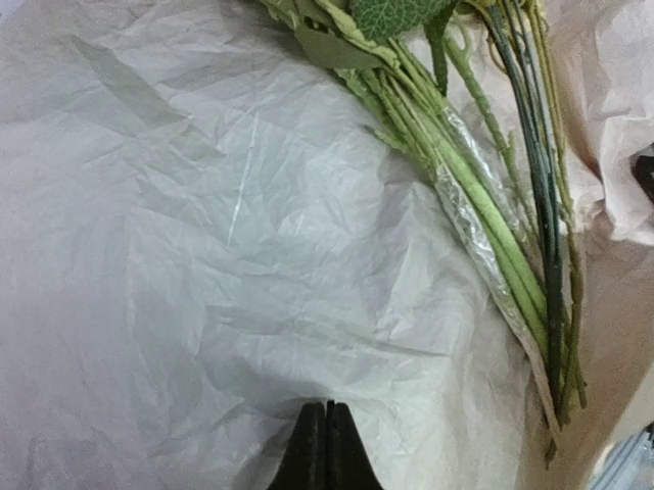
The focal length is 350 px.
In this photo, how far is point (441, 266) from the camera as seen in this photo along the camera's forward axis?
0.426ft

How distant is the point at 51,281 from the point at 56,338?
0.017 meters

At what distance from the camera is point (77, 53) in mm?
86

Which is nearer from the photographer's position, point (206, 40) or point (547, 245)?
point (206, 40)

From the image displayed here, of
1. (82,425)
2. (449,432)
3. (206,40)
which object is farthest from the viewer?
(449,432)

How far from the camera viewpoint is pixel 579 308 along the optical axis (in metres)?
0.151

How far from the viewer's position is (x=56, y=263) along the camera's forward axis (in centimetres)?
8.0

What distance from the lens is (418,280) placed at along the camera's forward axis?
0.411ft

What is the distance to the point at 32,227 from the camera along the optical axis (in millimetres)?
78

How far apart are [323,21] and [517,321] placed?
0.140 metres

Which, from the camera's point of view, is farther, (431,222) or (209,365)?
(431,222)

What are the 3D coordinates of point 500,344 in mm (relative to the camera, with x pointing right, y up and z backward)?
(82, -49, -144)

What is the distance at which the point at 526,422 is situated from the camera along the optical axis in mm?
151

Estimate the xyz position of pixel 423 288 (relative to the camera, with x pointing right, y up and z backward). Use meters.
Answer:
(0.037, -0.018, -0.126)

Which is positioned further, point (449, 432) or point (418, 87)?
point (449, 432)

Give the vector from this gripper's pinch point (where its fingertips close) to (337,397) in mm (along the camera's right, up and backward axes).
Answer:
(4, 0, -13)

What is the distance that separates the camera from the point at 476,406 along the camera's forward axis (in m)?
0.136

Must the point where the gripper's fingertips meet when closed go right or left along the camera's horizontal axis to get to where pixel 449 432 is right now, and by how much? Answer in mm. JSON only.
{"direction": "right", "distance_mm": 52}

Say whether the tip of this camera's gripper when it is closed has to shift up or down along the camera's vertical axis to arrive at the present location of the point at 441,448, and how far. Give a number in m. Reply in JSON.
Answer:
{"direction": "down", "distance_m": 0.037}

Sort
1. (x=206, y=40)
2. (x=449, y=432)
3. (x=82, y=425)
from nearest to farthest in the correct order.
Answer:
(x=82, y=425) < (x=206, y=40) < (x=449, y=432)

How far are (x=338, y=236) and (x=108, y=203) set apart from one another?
0.074 metres

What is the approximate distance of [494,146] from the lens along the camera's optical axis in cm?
15.1

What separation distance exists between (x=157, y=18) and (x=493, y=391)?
0.210 metres

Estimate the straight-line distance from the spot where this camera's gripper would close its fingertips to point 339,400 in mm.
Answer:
14

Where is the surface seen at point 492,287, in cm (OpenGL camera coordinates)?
(6.9, -1.9, -13.1)

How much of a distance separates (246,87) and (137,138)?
40 millimetres

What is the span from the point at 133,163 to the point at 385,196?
8.7cm
